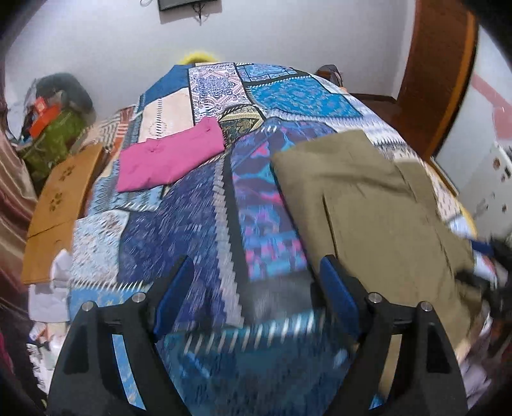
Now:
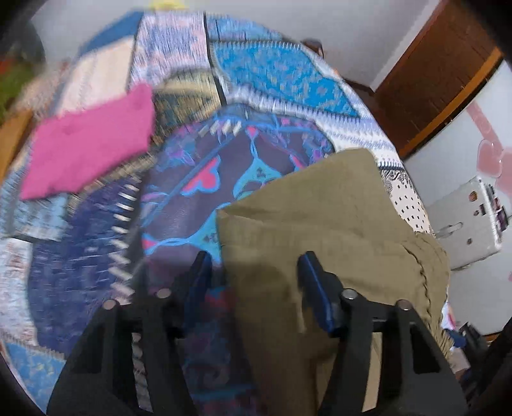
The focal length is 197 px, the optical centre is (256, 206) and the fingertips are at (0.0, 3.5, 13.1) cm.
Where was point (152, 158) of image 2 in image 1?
[228, 152]
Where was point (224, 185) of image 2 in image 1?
[272, 152]
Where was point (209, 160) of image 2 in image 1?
[262, 143]
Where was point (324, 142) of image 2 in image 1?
[330, 131]
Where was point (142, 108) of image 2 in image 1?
[213, 130]
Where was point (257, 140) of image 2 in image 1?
[287, 133]
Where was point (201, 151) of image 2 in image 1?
[257, 140]
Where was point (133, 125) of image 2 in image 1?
[209, 139]
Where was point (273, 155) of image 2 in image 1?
[297, 139]
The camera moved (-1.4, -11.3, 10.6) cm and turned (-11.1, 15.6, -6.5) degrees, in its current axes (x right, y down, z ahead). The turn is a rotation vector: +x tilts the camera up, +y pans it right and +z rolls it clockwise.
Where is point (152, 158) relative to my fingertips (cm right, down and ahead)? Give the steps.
In image 1: (228, 152)
Lens distortion: significant, but it mostly cancels in the depth
Corrected for the turn = (228, 152) rotated by (11.1, -15.6, 6.5) degrees = (175, 95)
Parallax in y = 95 - 158 = -63 px
Pixels from centre = 95 - 206 = -111 px
Depth = (focal length · move down - pixels from centre · move ahead) / parallax = (197 · (-11.3) - (-111) · 10.6) / (-63) = (-2226.1 - (-1176.6)) / (-63) = -1049.5 / (-63) = 16.7 cm
Right of the camera ≈ -10.1 cm
Down from the camera ≈ -4.6 cm
Offset = (right, down, depth) - fingertips = (-10.1, -4.6, 16.7) - (0.0, 3.5, 13.1) = (-10.1, -8.1, 3.6) cm
Would closing now pinch that exact spot? no
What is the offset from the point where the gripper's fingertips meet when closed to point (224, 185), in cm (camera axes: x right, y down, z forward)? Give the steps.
In image 1: (272, 152)
Lens distortion: small
Corrected for the turn = (272, 152) rotated by (11.1, -15.6, 6.5) degrees = (226, 106)
Parallax in y = 106 - 185 = -79 px
Pixels from centre = 106 - 206 = -100 px
Depth = (focal length · move down - pixels from centre · move ahead) / parallax = (197 · (-11.3) - (-100) · 10.6) / (-79) = (-2226.1 - (-1060)) / (-79) = -1166.1 / (-79) = 14.8 cm
Right of the camera = (x - centre x) · depth / focal length = (224 - 256) · 14.8 / 197 = -2.4 cm
Down from the camera = (y - centre y) · depth / focal length = (185 - 206) · 14.8 / 197 = -1.6 cm
Offset = (right, down, depth) - fingertips = (-2.4, -1.6, 14.8) - (0.0, 3.5, 13.1) = (-2.4, -5.1, 1.7) cm
Would closing now pinch that exact spot? no
